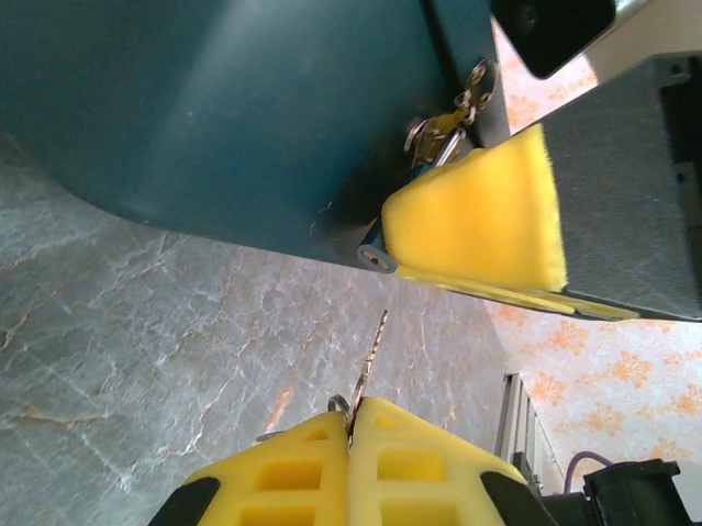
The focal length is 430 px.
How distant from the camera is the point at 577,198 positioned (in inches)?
3.57

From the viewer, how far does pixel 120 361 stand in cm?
14.0

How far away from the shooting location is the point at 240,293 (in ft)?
0.666

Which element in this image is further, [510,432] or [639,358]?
[639,358]

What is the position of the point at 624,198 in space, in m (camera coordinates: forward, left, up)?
(0.092, -0.058, 0.014)

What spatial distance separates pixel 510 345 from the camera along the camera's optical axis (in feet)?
2.342

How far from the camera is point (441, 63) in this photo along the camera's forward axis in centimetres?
10.1

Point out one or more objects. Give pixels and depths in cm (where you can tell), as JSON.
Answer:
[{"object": "key", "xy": [372, 357]}, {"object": "small greyish padlock", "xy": [376, 256], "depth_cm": 10.5}]

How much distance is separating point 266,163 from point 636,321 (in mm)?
721

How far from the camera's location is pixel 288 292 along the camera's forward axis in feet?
0.777

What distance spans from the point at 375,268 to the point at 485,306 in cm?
60.3

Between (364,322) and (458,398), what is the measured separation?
172mm

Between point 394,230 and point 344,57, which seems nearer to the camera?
point 344,57

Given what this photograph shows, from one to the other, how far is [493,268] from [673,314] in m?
0.040

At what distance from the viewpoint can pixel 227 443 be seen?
16.6 cm

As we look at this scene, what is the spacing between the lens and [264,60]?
0.062 metres

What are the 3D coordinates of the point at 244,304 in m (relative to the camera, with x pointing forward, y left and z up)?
(0.202, 0.050, -0.020)

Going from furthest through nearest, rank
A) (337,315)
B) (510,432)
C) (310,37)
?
(510,432) > (337,315) > (310,37)
